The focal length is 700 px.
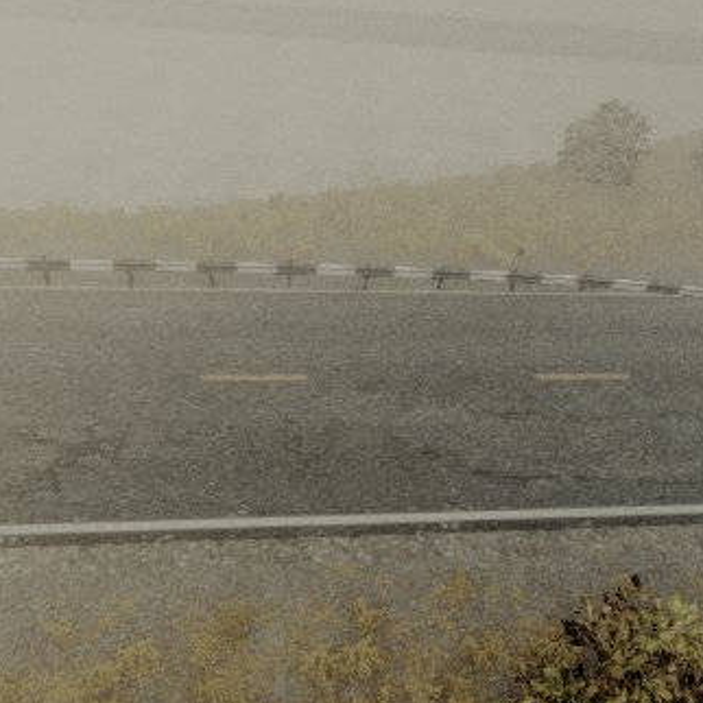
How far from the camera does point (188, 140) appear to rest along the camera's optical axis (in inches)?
1087

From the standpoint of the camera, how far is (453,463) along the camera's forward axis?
13727 mm

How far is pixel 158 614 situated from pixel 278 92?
27492mm

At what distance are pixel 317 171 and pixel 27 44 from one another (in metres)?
22.8

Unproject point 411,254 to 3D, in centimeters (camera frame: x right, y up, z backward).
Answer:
(180, 294, -2041)

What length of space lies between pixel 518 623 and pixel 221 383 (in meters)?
7.40

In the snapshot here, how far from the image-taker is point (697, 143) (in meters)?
29.7

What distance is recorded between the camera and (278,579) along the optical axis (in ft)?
39.0

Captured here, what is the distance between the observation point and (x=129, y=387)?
14.8 m

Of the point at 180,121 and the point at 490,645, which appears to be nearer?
the point at 490,645

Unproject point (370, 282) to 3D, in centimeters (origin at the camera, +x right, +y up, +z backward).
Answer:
(53, 196, -1905)

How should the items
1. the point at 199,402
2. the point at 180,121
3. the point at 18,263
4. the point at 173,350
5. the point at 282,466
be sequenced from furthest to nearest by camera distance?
the point at 180,121 → the point at 18,263 → the point at 173,350 → the point at 199,402 → the point at 282,466

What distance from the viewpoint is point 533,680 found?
33.6ft

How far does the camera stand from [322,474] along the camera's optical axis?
13350 mm

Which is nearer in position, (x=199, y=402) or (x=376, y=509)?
(x=376, y=509)

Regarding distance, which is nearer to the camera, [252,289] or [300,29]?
[252,289]

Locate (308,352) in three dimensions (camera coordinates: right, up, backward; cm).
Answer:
(-95, 5, -1606)

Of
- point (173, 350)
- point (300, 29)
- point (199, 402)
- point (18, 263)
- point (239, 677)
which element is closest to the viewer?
point (239, 677)

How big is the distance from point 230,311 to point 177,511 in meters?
5.98

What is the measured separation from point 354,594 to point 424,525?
1.78 meters
